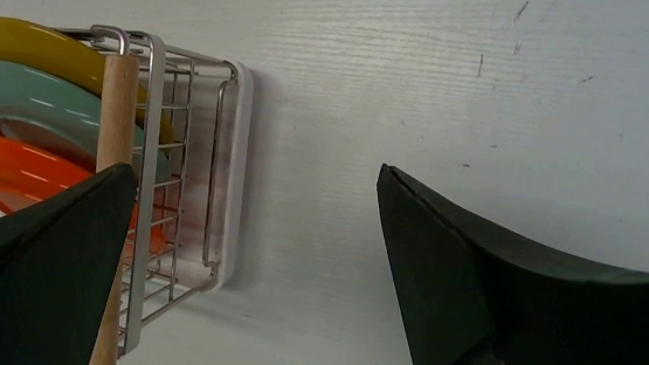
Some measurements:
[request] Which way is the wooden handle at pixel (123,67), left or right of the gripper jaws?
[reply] Left
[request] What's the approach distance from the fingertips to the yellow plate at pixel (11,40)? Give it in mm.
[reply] 117 millimetres
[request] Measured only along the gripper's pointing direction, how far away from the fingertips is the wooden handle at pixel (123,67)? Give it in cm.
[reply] 6.4 centimetres
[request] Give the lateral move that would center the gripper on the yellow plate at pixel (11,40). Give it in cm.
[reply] 14.4 centimetres to the left
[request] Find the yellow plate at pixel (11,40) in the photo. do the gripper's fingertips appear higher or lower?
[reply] Lower
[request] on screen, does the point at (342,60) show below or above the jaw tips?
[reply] Above
